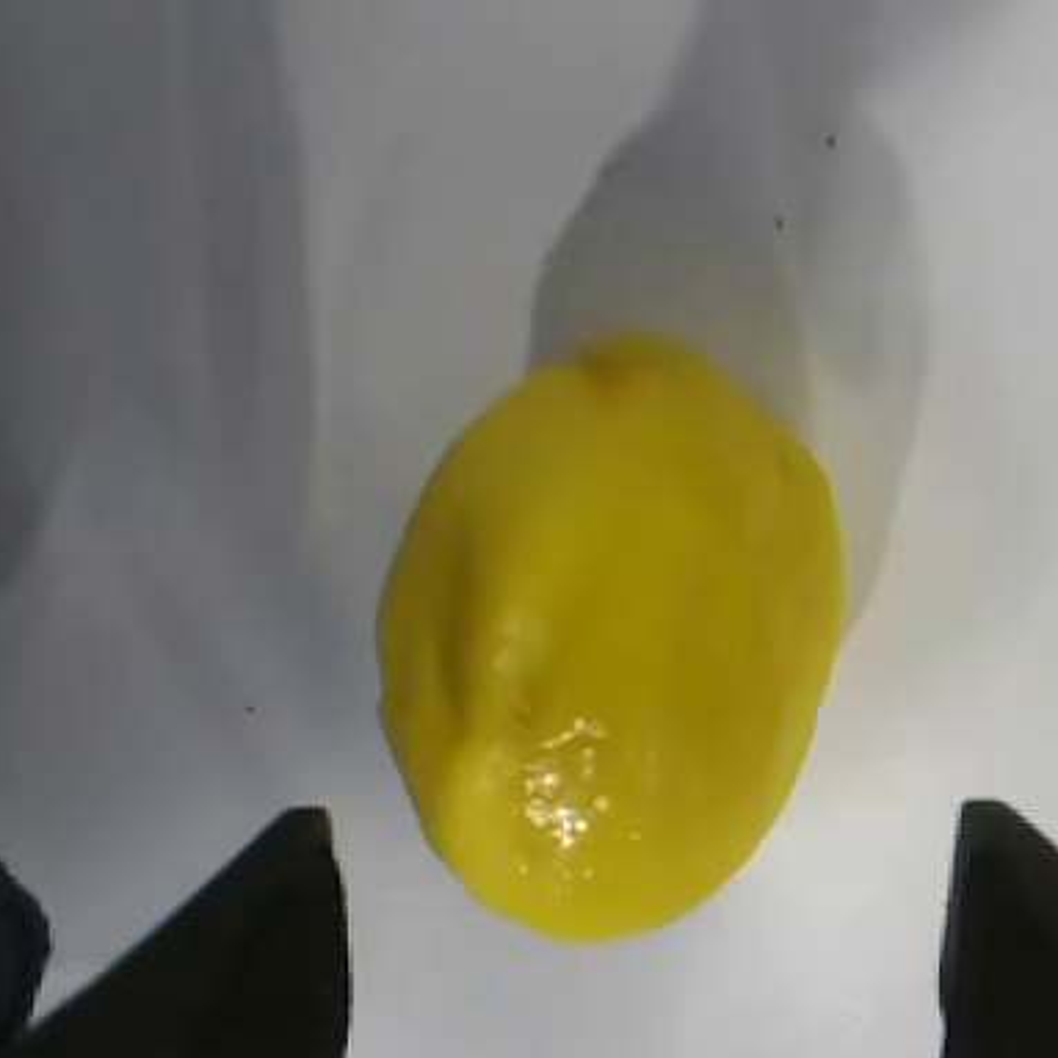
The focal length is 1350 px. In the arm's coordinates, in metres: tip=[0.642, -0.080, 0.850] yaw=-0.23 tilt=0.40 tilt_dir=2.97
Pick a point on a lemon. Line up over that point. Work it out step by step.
Lemon: at (609, 633)
Going straight down, the gripper lands at: (723, 757)
Error right in the picture ~ -0.012 m
Error up in the picture ~ 0.014 m
Picture right, in the arm's axes = (cos(yaw), sin(yaw)) = (cos(-0.23), sin(-0.23)) = (0.974, -0.228)
Picture up, in the arm's axes = (-sin(yaw), cos(yaw)) = (0.228, 0.974)
Move = error right * picture right + error up * picture up = -0.012 * (0.974, -0.228) + 0.014 * (0.228, 0.974) = (-0.008, 0.016) m
Target = tip + move = (0.642, -0.080) + (-0.008, 0.016) = (0.634, -0.064) m
Distance to move = sqrt((-0.008)**2 + 0.016**2) = 0.018 m
Lined up to begin with (within 0.02 m)? 0.018 < 0.02, so yes
